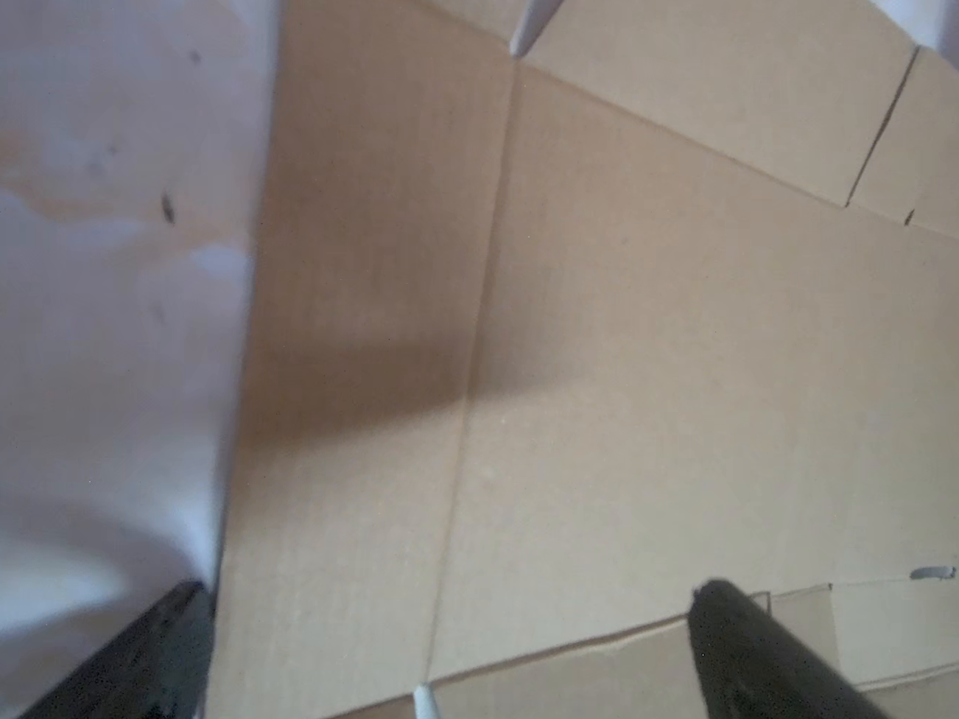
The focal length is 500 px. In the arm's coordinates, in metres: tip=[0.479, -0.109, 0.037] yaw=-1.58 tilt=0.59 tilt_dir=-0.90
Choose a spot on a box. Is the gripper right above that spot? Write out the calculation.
Box: pixel (666, 286)
Going straight down, the gripper lands at: (399, 552)
Error right in the image ≈ 0.080 m
Error up in the image ≈ 0.057 m
Image right, in the arm's axes = (cos(yaw), sin(yaw)) = (cos(-1.58), sin(-1.58)) = (-0.009, -1.000)
Image up, in the arm's axes = (-sin(yaw), cos(yaw)) = (1.000, -0.009)
Move = error right × image right + error up × image up = 0.080 × (-0.009, -1.000) + 0.057 × (1.000, -0.009) = (0.056, -0.081) m
Target = tip + move = (0.479, -0.109) + (0.056, -0.081) = (0.535, -0.190) m
Length of the move = √(0.056² + (-0.081)²) = 0.098 m
Lined up (within 0.02 m)? 0.098 ≥ 0.02, so no
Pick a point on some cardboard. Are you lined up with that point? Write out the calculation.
Cardboard: pixel (711, 26)
Going straight down, the gripper lands at: (399, 552)
Error right in the image ≈ 0.088 m
Error up in the image ≈ 0.122 m
Image right, in the arm's axes = (cos(yaw), sin(yaw)) = (cos(-1.58), sin(-1.58)) = (-0.009, -1.000)
Image up, in the arm's axes = (-sin(yaw), cos(yaw)) = (1.000, -0.009)
Move = error right × image right + error up × image up = 0.088 × (-0.009, -1.000) + 0.122 × (1.000, -0.009) = (0.121, -0.089) m
Target = tip + move = (0.479, -0.109) + (0.121, -0.089) = (0.600, -0.198) m
Length of the move = √(0.121² + (-0.089)²) = 0.150 m
Lined up (within 0.02 m)? 0.150 ≥ 0.02, so no
